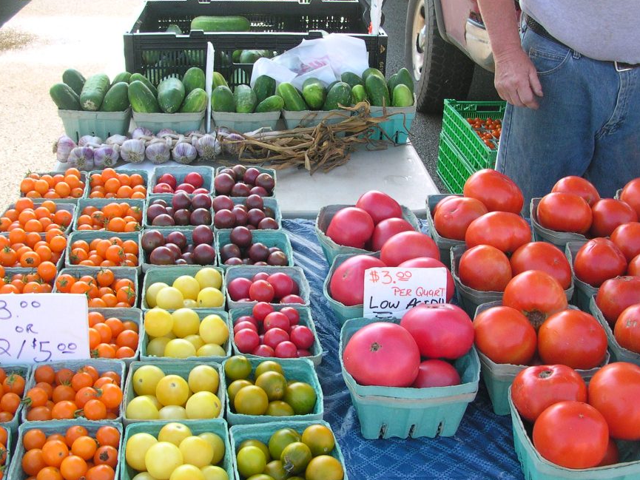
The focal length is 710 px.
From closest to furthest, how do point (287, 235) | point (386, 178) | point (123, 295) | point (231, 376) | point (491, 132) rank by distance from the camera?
point (231, 376), point (123, 295), point (287, 235), point (386, 178), point (491, 132)

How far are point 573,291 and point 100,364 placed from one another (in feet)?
4.06

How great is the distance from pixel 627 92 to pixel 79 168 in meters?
2.20

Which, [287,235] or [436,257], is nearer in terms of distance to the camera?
[436,257]

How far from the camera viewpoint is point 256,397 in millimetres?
1590

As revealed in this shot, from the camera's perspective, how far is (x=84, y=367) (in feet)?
5.54

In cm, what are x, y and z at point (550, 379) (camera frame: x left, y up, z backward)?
(-48, -29, -147)

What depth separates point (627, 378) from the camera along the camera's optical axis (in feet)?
4.72

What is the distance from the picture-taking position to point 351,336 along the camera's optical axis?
1771 mm

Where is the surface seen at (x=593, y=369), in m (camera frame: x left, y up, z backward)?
(-0.62, -0.29, -1.58)

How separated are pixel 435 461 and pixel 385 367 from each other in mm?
255

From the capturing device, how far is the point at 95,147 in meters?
3.11

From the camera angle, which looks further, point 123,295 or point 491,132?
point 491,132

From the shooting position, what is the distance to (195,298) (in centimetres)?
206

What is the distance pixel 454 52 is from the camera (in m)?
5.48

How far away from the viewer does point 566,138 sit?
2562mm

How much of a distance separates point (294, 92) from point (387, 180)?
696 mm

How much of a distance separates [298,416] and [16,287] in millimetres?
986

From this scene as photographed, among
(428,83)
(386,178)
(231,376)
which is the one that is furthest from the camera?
(428,83)

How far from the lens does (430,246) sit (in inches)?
75.9

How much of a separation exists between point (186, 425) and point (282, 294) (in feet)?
2.15

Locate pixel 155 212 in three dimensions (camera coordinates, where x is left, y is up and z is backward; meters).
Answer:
(0.57, 0.09, -2.46)

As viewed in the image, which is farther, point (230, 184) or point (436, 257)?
point (230, 184)
